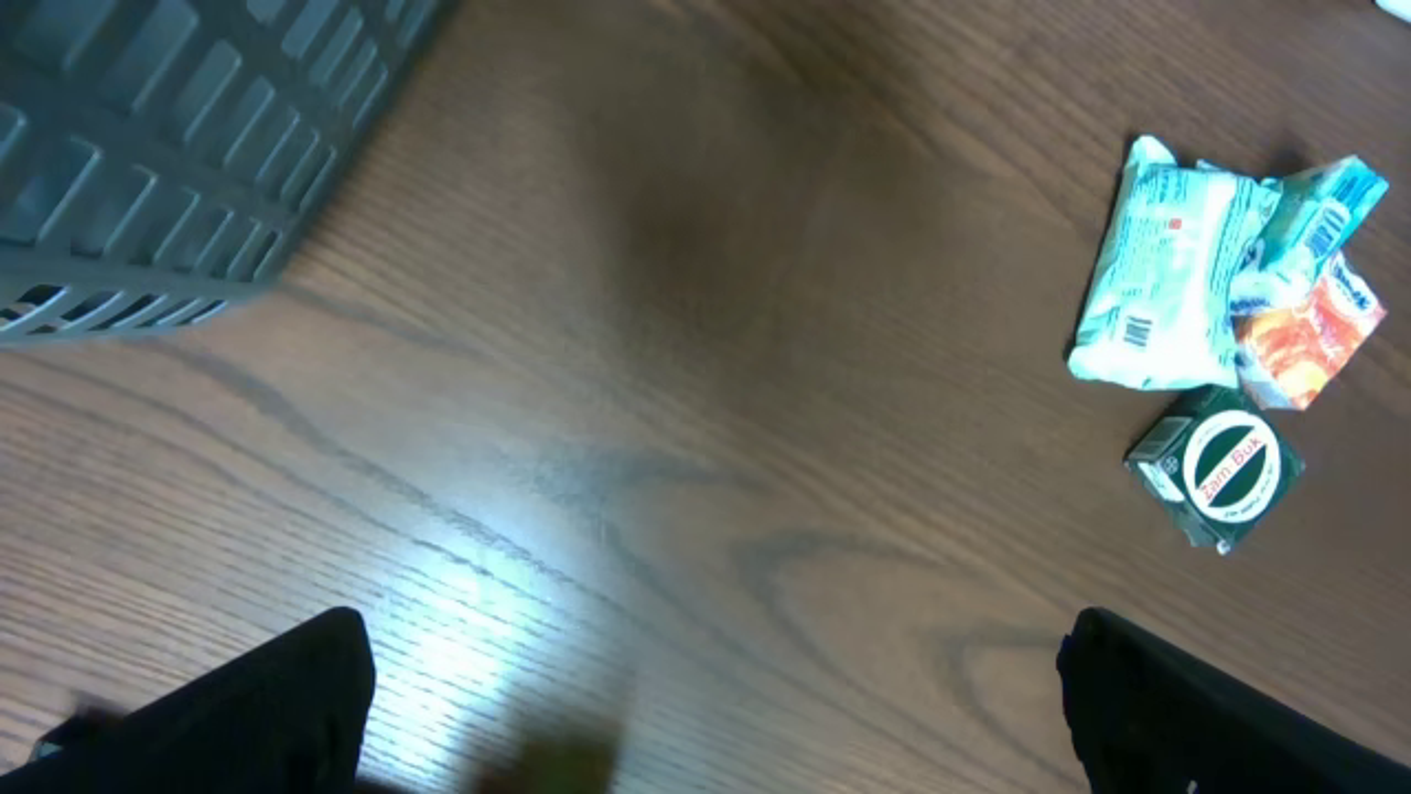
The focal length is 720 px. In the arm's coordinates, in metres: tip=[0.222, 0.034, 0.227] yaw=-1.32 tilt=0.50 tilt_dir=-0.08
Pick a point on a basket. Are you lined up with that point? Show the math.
Basket: at (199, 153)
Spot straight below the gripper: (618, 476)
Offset right in the image ≈ -0.124 m
Offset up in the image ≈ 0.102 m
Image right, in the arm's axes = (cos(yaw), sin(yaw)) = (cos(-1.32), sin(-1.32)) = (0.248, -0.969)
Image up, in the arm's axes = (-sin(yaw), cos(yaw)) = (0.969, 0.248)
Move = offset right × image right + offset up × image up = -0.124 × (0.248, -0.969) + 0.102 × (0.969, 0.248) = (0.068, 0.145) m
New position = tip + move = (0.222, 0.034) + (0.068, 0.145) = (0.290, 0.179) m
Distance to move = √(0.068² + 0.145²) = 0.160 m
Lined up (within 0.02 m)? 0.160 ≥ 0.02, so no
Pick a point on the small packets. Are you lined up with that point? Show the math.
Small packets: at (1213, 287)
Spot straight below the gripper: (618, 476)
Offset right in the image ≈ 0.277 m
Offset up in the image ≈ 0.091 m
Image right, in the arm's axes = (cos(yaw), sin(yaw)) = (cos(-1.32), sin(-1.32)) = (0.248, -0.969)
Image up, in the arm's axes = (-sin(yaw), cos(yaw)) = (0.969, 0.248)
Move = offset right × image right + offset up × image up = 0.277 × (0.248, -0.969) + 0.091 × (0.969, 0.248) = (0.157, -0.246) m
New position = tip + move = (0.222, 0.034) + (0.157, -0.246) = (0.379, -0.212) m
Distance to move = √(0.157² + (-0.246)²) = 0.292 m
Lined up (within 0.02 m)? 0.292 ≥ 0.02, so no
